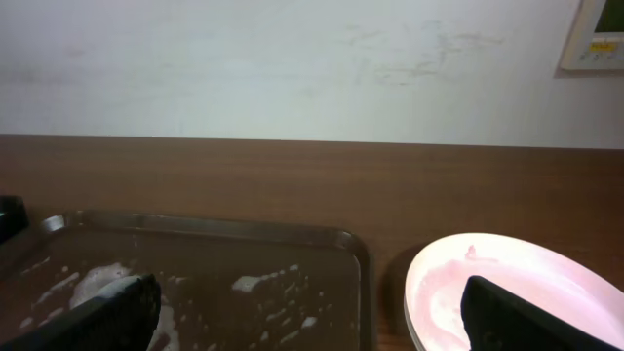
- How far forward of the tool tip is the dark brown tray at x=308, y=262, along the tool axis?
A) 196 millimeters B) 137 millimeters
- A) 196 millimeters
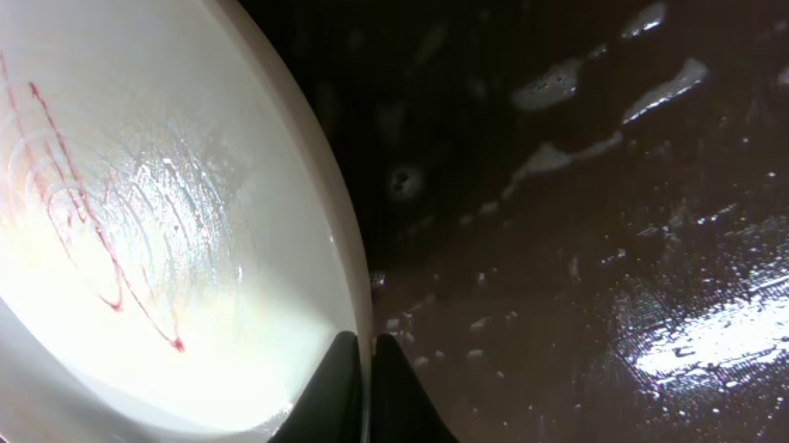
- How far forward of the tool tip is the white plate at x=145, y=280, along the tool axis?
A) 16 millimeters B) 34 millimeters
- B) 34 millimeters
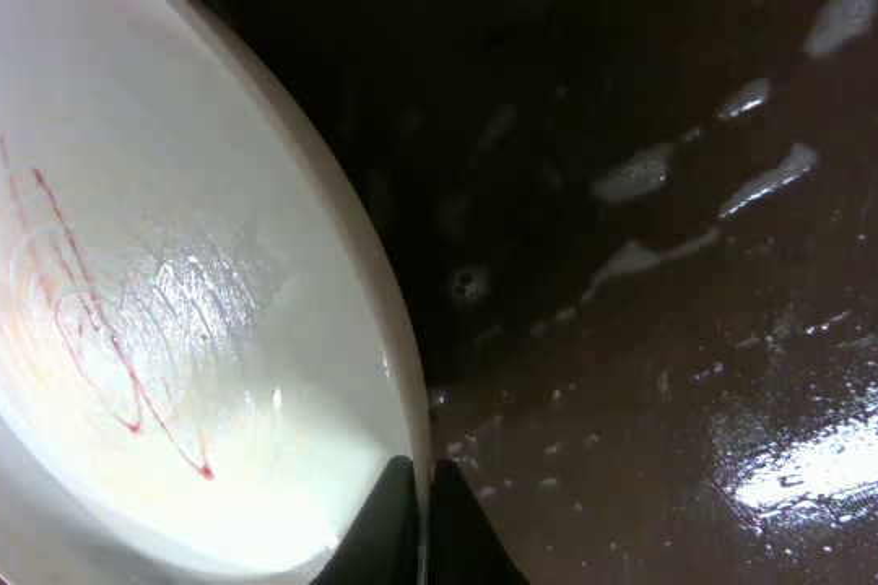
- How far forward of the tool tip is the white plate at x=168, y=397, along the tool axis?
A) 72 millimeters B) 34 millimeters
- B) 34 millimeters
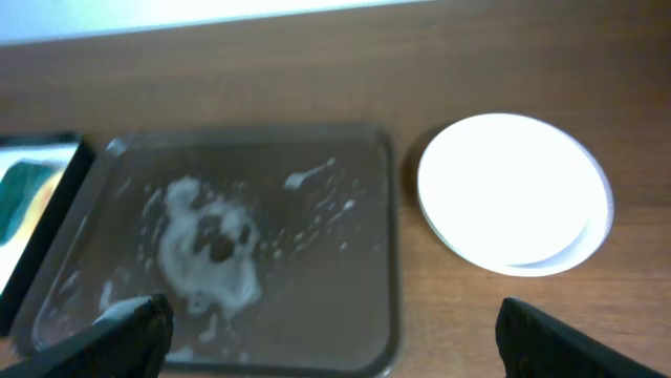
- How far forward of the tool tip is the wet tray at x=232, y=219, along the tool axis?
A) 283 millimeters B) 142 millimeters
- A) 283 millimeters
